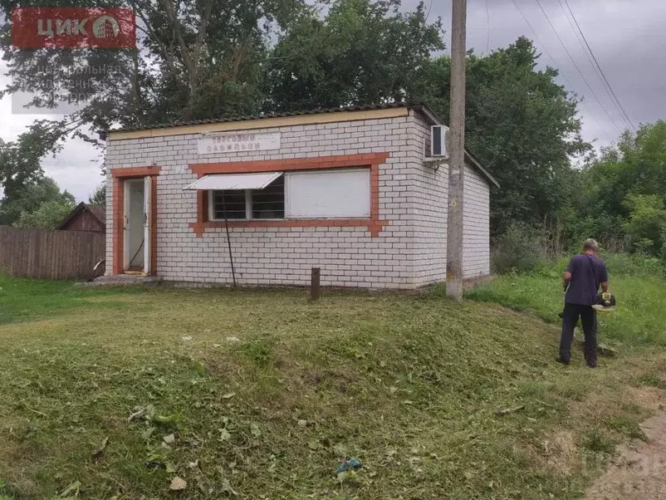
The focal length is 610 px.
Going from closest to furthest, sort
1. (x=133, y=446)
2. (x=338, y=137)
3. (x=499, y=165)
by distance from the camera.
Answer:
1. (x=133, y=446)
2. (x=338, y=137)
3. (x=499, y=165)

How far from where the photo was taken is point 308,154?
11213 millimetres

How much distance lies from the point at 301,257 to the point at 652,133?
27.9 metres

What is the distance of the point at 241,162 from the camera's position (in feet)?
39.0

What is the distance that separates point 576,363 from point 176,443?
603 centimetres

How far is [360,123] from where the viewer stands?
1081 centimetres

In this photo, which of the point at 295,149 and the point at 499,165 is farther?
the point at 499,165

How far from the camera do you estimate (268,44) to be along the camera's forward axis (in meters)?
25.2

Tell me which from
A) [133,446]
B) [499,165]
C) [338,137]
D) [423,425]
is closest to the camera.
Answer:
[133,446]

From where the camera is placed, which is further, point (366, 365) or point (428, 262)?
point (428, 262)

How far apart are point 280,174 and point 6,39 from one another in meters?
14.8

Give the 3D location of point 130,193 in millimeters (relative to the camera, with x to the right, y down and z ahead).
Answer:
(-4506, -1274, 13816)

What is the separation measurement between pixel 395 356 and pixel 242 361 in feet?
6.52

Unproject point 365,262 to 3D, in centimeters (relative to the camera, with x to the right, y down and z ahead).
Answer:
(58, 22, 1078)

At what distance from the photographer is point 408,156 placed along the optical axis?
410 inches

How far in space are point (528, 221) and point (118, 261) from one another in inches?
695

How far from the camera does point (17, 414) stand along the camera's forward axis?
13.0ft

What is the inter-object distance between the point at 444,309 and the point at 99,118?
1839cm

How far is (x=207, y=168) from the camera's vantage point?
12156mm

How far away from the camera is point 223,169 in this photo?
39.5 ft

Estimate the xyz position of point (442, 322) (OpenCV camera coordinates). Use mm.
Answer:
(1465, 971, 8229)

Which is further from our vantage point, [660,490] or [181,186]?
[181,186]

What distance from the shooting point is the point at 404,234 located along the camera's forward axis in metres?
10.5
